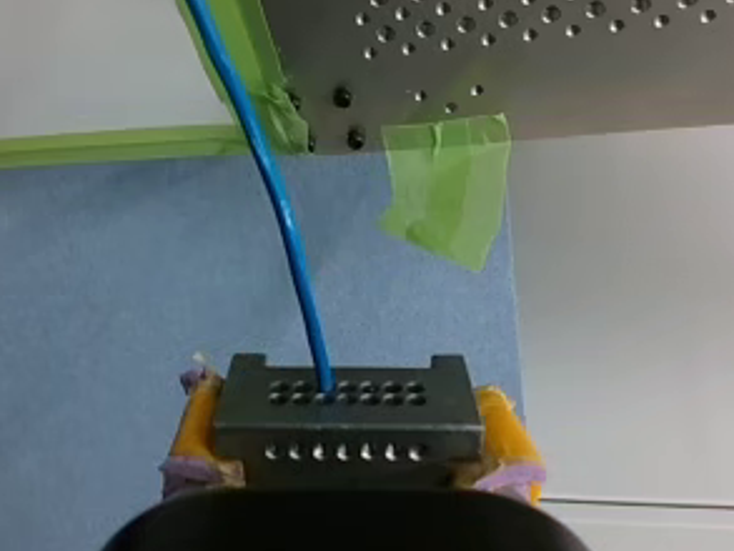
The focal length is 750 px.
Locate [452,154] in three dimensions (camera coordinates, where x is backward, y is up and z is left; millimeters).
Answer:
(-444, 71, -50)

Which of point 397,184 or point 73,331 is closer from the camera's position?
point 397,184

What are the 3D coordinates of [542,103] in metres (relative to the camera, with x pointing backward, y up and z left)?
(-0.410, 0.091, -0.093)

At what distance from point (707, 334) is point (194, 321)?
464 mm

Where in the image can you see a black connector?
(344, 442)

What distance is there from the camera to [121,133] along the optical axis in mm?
474

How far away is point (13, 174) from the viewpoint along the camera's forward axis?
1.881ft

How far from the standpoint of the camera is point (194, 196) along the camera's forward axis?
587mm

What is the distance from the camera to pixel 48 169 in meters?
0.572

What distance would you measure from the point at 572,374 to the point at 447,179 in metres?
0.337

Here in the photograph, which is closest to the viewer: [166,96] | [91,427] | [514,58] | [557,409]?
[514,58]

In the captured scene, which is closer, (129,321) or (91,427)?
(129,321)

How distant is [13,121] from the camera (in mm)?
473

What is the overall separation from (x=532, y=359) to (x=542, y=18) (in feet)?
1.293

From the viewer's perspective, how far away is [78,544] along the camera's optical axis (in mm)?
745

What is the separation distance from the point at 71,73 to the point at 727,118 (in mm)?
362

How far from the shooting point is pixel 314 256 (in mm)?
607

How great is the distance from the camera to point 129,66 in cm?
42.5

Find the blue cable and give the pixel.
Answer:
(284, 214)
